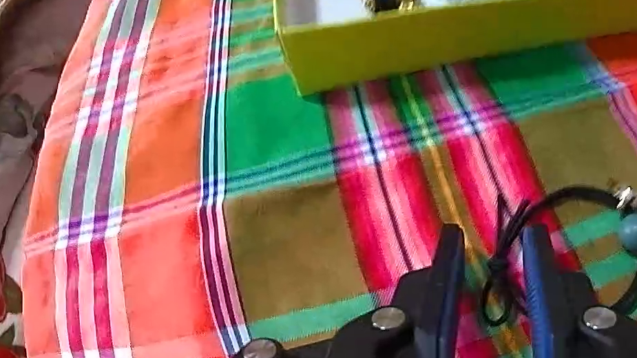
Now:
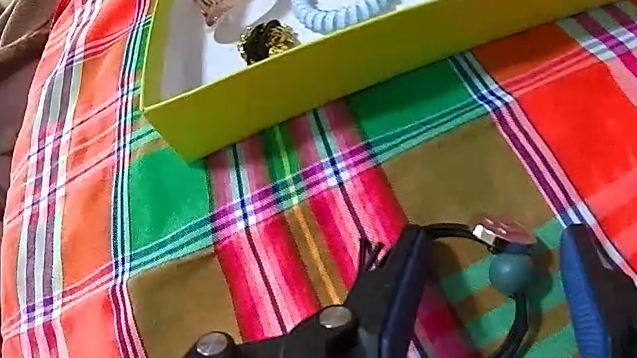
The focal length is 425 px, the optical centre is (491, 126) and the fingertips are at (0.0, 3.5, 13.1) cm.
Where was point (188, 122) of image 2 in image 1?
[318, 54]
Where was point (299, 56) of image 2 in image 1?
[431, 16]
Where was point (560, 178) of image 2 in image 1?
out of view
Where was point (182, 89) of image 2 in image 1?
[308, 22]
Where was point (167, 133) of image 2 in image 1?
[293, 60]
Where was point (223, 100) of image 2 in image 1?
[355, 41]
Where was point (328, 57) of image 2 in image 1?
[457, 22]
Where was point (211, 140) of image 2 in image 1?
[333, 76]
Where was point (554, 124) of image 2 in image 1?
out of view
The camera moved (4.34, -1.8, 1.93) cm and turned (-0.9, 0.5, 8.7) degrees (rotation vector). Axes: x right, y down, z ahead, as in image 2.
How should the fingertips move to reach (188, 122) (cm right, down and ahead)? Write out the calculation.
Same point in image 1: (318, 54)
Lens distortion: too large to triangulate
Depth by eye ≈ 12.5 cm
Right of the camera ≈ -11.0 cm
Down from the camera ≈ -0.1 cm
Offset = (right, down, depth) − fingertips = (-11.0, -0.1, 12.5) − (0.0, 3.5, 13.1) = (-11.0, -3.6, -0.6) cm
Would closing now pinch that exact spot? no
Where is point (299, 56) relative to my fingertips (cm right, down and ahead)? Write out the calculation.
Same point in image 1: (431, 16)
Lens distortion: too large to triangulate
Depth by eye ≈ 13.0 cm
Right of the camera ≈ -6.4 cm
Down from the camera ≈ -2.3 cm
Offset = (right, down, depth) − fingertips = (-6.4, -2.3, 13.0) − (0.0, 3.5, 13.1) = (-6.4, -5.8, -0.1) cm
Would closing now pinch that exact spot? no
